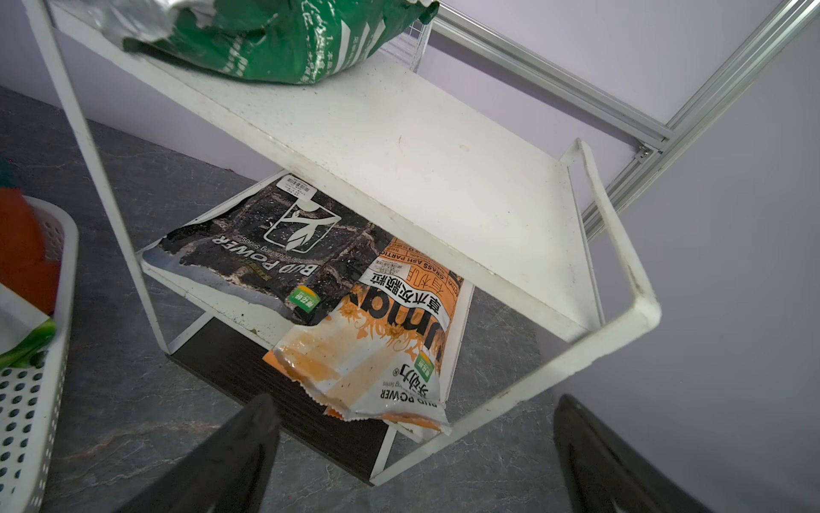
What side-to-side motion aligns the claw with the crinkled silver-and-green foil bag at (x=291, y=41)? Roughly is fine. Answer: Left by 6 centimeters.
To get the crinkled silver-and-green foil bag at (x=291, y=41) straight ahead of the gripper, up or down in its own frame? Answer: Up.
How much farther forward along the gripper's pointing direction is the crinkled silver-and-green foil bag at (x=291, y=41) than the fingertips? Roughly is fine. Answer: 11 centimeters.
